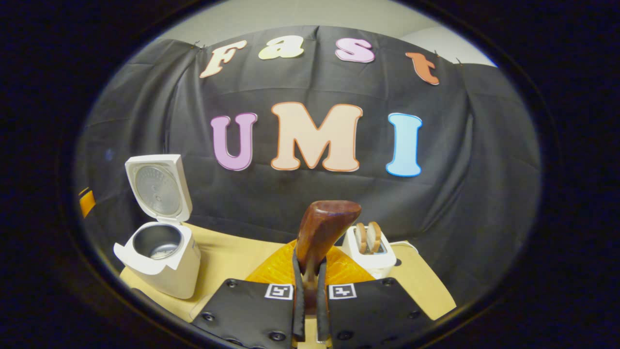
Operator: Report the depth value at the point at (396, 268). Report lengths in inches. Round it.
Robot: I'd estimate 17 inches.
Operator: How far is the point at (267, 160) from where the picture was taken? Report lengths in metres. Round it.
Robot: 0.65 metres, roughly.
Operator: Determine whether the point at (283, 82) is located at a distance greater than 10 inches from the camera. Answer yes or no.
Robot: Yes
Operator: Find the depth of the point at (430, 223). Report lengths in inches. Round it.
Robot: Around 23 inches.
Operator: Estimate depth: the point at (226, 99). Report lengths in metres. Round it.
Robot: That's 0.58 metres.
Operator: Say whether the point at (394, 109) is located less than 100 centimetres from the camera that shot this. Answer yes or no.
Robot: Yes
